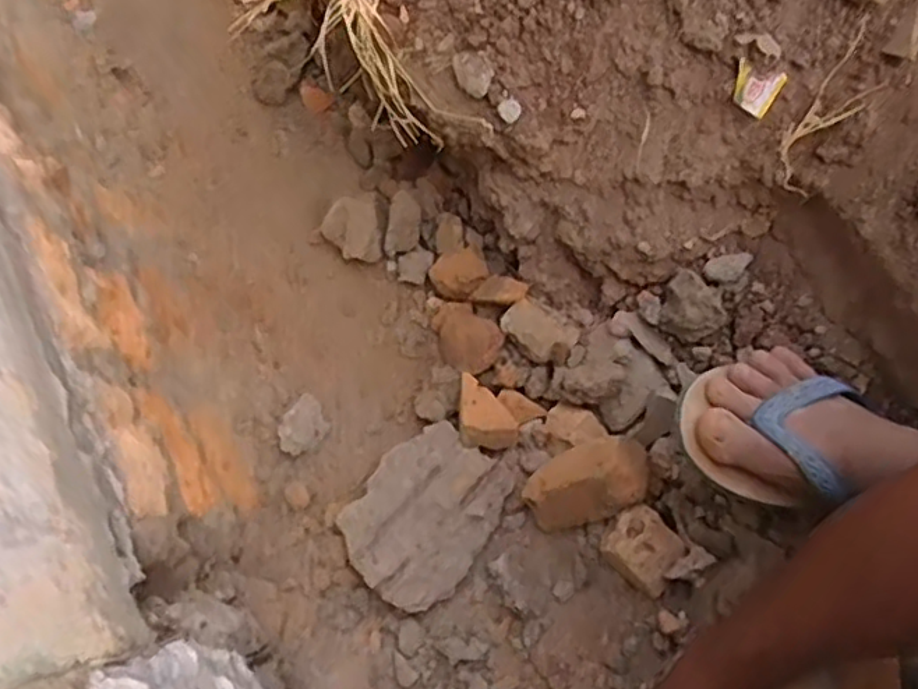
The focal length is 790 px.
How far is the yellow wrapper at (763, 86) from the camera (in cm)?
56.4
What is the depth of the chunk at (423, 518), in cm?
70.3
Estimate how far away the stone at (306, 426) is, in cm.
73.4
